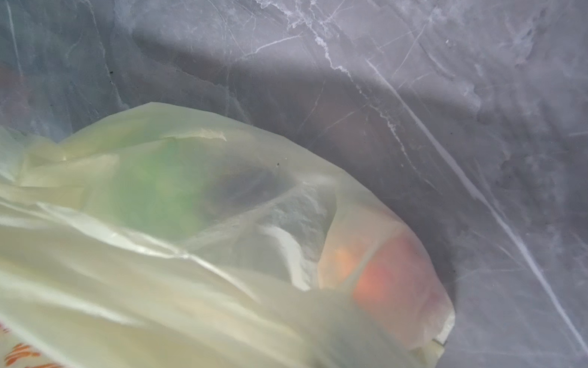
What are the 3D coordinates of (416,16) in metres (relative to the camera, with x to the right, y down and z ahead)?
(0.091, -0.116, 0.179)

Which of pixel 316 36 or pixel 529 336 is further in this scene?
pixel 316 36

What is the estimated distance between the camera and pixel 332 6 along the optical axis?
8.14 inches

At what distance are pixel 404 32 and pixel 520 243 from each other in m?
0.158

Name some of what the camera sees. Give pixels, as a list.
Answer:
- bag (147, 285)

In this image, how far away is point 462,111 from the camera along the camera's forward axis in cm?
16.0

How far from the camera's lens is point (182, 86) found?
26.2cm

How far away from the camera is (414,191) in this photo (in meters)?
0.168

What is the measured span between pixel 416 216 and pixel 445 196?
23mm

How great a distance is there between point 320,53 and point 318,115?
0.048m

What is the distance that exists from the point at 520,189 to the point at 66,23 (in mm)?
490

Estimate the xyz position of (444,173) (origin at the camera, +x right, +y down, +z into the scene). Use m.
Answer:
(0.104, -0.007, 0.161)

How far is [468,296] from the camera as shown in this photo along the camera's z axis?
14.8cm

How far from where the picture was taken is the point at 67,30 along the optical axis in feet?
1.121

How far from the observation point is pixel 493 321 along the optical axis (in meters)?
0.142

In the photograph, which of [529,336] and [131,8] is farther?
[131,8]

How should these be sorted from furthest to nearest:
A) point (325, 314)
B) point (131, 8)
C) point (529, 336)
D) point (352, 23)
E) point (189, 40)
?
point (131, 8) → point (189, 40) → point (352, 23) → point (529, 336) → point (325, 314)

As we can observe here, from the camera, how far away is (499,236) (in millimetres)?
145
